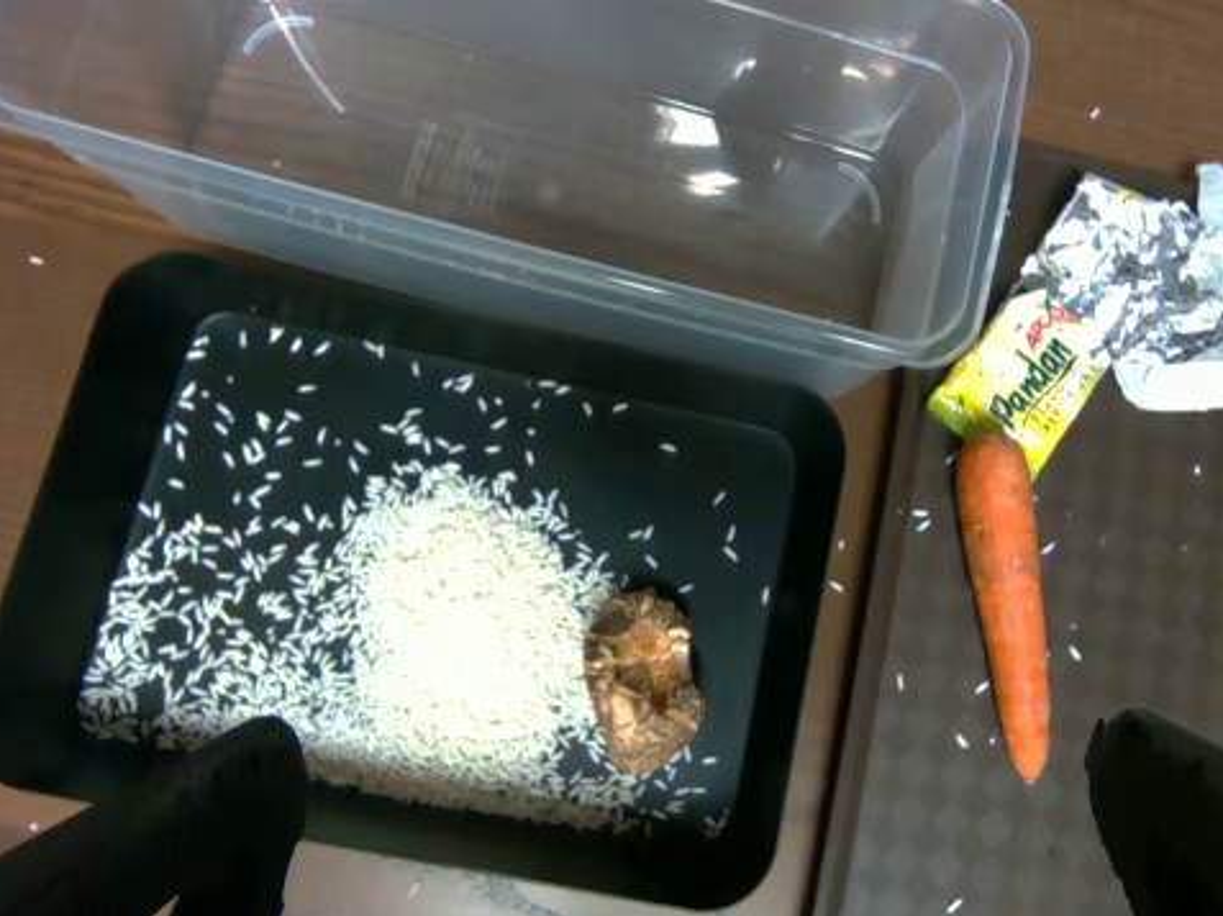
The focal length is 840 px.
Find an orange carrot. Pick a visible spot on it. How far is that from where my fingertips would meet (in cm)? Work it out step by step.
Where the fingertips would meet: pixel (692, 757), depth ~ 9.5 cm
Orange carrot: pixel (1001, 604), depth ~ 32.0 cm
Ahead = object depth - fingertip depth = 32.0 - 9.5 = 22.5 cm
Right of the fingertips ~ 11.7 cm
Down from the fingertips ~ 2.1 cm
Straight-line distance = sqrt(ahead**2 + right**2 + down**2) = sqrt(22.5**2 + 11.7**2 + 2.1**2) = 25.4 cm
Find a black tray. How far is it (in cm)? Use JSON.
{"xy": [29, 640], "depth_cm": 28.1}
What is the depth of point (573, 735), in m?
0.317
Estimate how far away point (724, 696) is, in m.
0.325
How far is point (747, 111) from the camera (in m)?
0.356
